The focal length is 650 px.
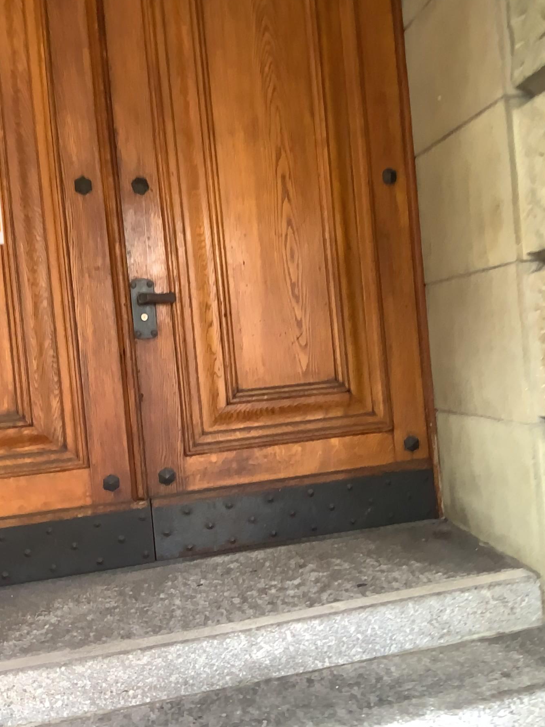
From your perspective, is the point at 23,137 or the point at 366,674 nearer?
the point at 366,674

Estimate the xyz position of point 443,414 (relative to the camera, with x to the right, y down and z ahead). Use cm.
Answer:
(68, 20, 261)

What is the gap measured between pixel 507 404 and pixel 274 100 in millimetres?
1447

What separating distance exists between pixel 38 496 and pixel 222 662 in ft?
3.10

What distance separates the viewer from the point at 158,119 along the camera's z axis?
8.00ft

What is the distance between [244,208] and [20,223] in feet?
2.70

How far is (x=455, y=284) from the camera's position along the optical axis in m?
2.41

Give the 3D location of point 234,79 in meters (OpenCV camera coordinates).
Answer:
(-0.15, -1.10, 2.50)

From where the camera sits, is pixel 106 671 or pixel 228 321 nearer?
pixel 106 671

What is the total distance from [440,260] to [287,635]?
1.46m

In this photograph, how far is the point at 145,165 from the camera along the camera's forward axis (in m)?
2.44

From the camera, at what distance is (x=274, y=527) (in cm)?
254

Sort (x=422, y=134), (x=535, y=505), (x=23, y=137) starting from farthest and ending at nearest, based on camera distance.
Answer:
(x=422, y=134) → (x=23, y=137) → (x=535, y=505)

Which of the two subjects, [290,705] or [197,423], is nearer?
[290,705]

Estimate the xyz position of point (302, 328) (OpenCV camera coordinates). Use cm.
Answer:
(12, -14, 257)

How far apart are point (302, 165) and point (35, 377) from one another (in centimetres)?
130

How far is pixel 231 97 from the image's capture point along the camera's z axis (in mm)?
2504

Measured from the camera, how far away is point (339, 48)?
102 inches

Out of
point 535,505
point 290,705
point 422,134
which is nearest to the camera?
point 290,705

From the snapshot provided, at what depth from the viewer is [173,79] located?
96.4 inches

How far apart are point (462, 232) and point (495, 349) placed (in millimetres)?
453

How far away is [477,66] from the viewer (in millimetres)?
2095

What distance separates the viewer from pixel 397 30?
2.64 meters
